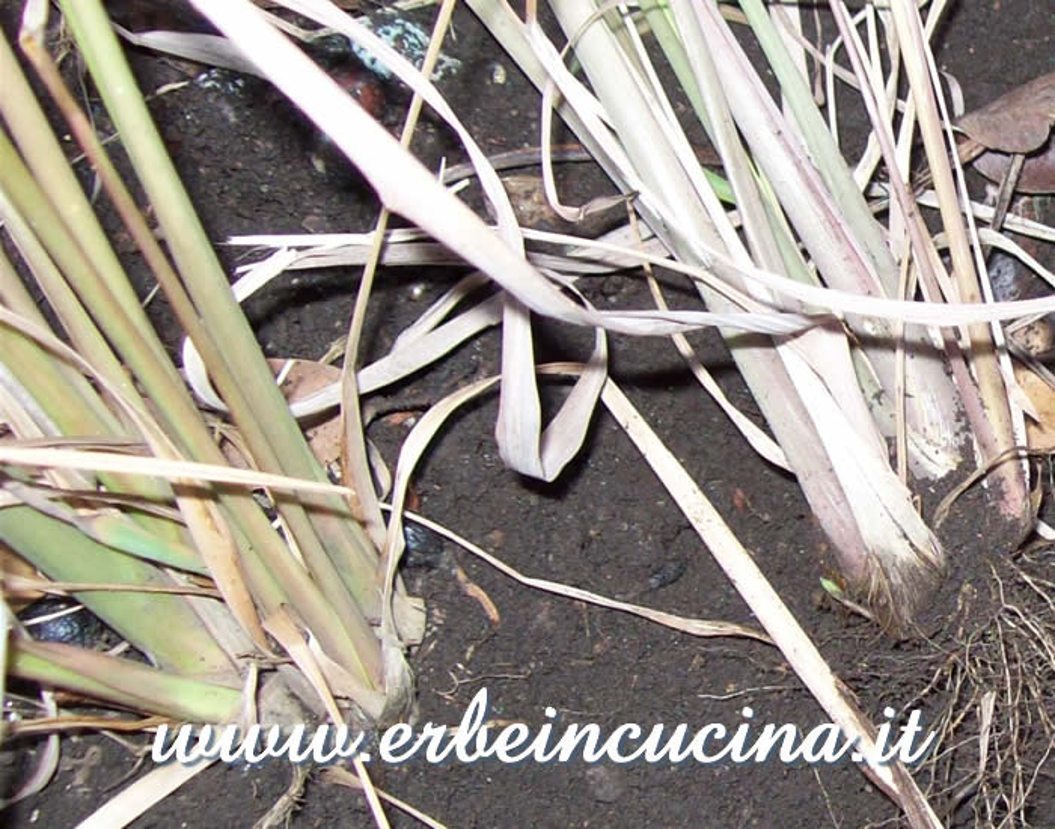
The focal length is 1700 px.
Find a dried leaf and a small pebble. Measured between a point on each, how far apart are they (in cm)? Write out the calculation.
Dried leaf: pixel (1015, 118), depth ~ 52.4 cm
Small pebble: pixel (64, 623), depth ~ 47.9 cm
Offset across the image ~ 31.8 cm
Depth offset = 52.4 - 47.9 = 4.5 cm
Straight-line distance = sqrt(offset across the image**2 + depth offset**2) = sqrt(31.8**2 + 4.5**2) = 32.1 cm
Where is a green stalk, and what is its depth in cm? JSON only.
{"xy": [122, 683], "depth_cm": 42.8}
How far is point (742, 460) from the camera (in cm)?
51.0
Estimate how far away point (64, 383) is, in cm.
40.5
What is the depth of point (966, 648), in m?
0.474
